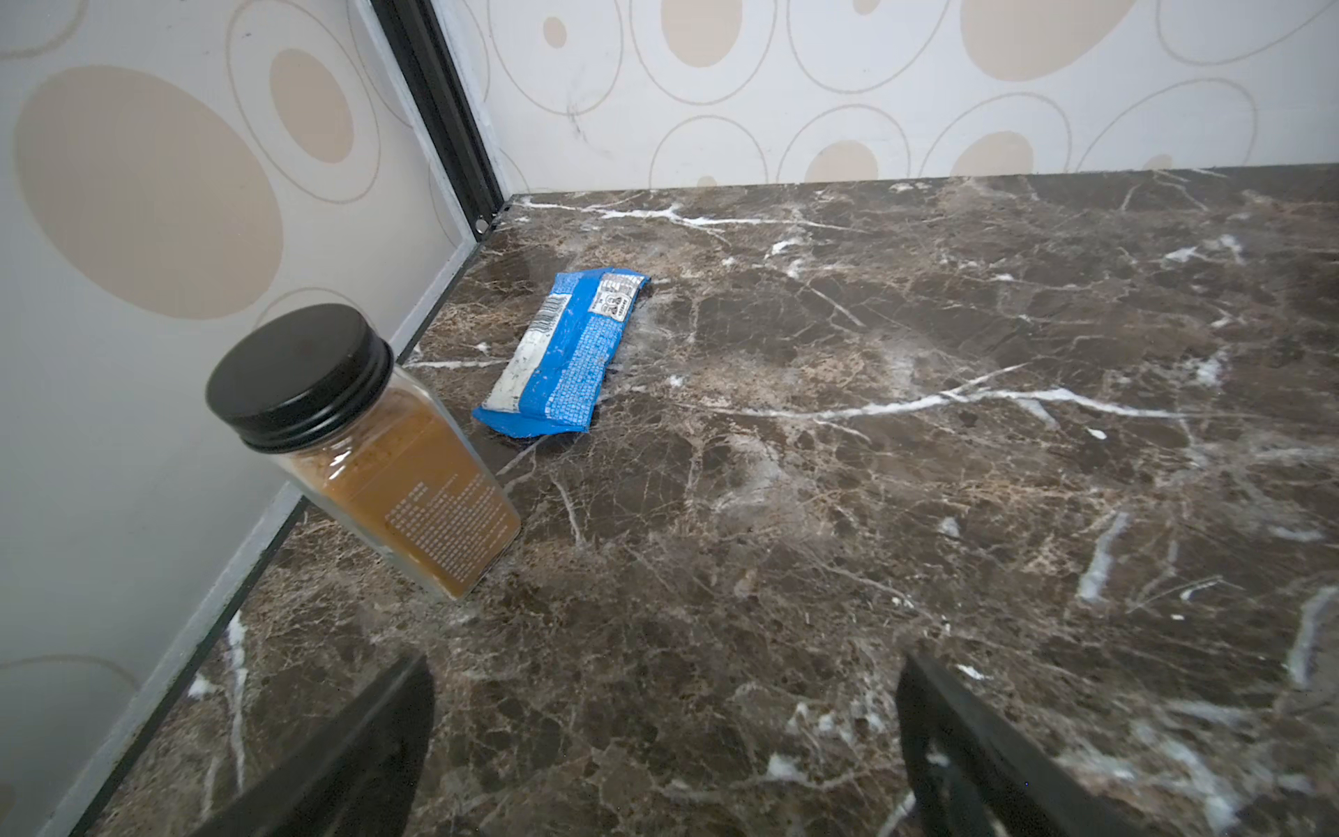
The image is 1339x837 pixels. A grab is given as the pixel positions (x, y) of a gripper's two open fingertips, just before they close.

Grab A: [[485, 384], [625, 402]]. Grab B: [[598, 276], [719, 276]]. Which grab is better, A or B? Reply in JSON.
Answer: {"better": "A", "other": "slips"}

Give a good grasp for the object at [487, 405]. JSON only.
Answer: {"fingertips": [[508, 340], [651, 345]]}

